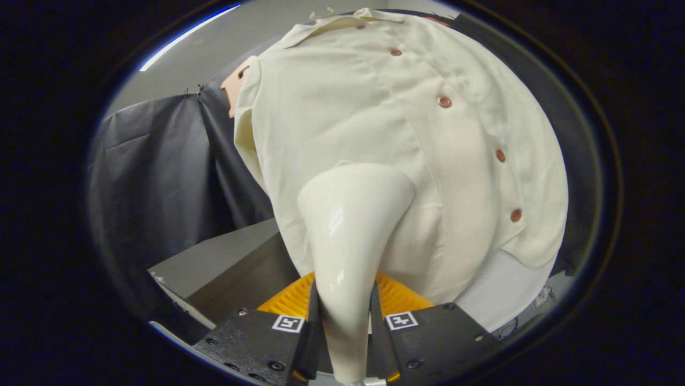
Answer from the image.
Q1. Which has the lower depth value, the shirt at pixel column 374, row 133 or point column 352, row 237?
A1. The nearer one is point column 352, row 237.

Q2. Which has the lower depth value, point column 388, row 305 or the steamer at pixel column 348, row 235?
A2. The nearer one is point column 388, row 305.

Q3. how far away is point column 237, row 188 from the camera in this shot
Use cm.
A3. I'd estimate 61.2 centimeters.

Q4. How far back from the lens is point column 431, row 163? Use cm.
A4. I'd say 14.3 centimeters.

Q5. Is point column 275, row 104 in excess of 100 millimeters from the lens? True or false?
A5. true

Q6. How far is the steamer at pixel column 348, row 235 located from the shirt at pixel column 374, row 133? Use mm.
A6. Just about 108 millimeters.

